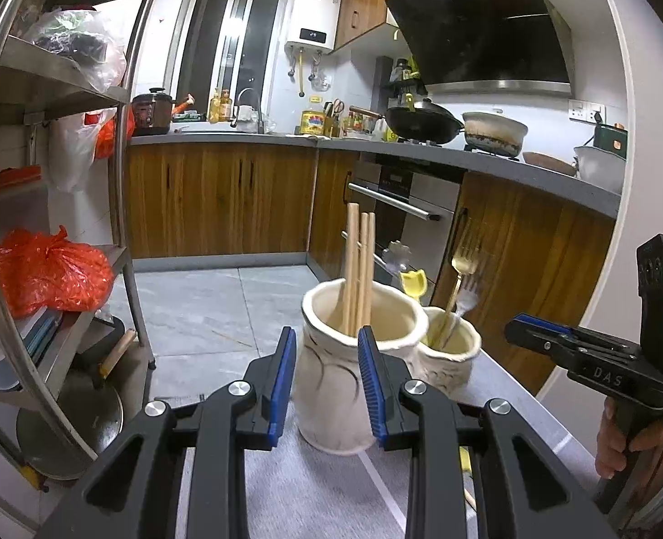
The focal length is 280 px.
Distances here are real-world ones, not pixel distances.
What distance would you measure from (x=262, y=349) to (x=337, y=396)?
960 millimetres

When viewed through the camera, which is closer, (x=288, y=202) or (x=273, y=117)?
(x=288, y=202)

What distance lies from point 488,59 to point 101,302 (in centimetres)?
156.5

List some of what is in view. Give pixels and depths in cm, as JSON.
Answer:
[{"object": "taller cream pot", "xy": [334, 401], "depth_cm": 16.4}]

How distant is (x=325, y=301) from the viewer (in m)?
0.205

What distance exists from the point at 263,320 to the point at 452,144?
1273mm

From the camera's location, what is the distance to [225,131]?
158.3 cm

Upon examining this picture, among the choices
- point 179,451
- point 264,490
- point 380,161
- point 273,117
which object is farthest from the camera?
point 273,117

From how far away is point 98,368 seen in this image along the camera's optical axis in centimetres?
49.7

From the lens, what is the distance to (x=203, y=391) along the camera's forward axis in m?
0.789

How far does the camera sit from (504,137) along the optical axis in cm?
70.6

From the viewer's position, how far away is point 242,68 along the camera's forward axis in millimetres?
1660

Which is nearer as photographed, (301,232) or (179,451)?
(179,451)

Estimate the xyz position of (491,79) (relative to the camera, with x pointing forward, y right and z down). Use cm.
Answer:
(89.4, 73.5, -85.9)

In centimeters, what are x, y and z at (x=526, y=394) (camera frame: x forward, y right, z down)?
(27.6, 26.0, 16.5)

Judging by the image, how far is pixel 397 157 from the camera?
0.897 m

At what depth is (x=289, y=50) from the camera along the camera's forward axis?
5.239 ft

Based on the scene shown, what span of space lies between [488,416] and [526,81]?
131.1 cm
